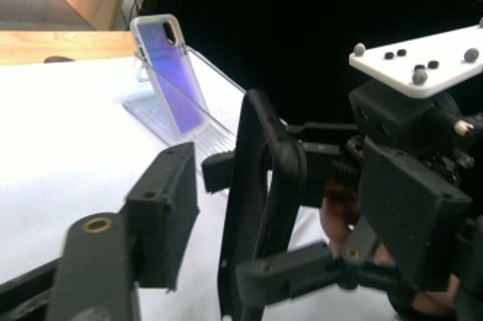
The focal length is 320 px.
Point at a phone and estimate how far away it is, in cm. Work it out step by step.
Location: (156, 28)
Edges: (151, 16), (190, 133)
Size in pixels = sqrt((190 - 151)^2 + (133 - 16)^2) = 123 px
Physical size: about 14.6 cm
Distance = focal length * physical size / size in pixels = 320 * 14.6 / 123 = 38.0 cm
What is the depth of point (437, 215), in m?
0.071
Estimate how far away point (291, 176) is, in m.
0.100
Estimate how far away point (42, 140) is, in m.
0.302
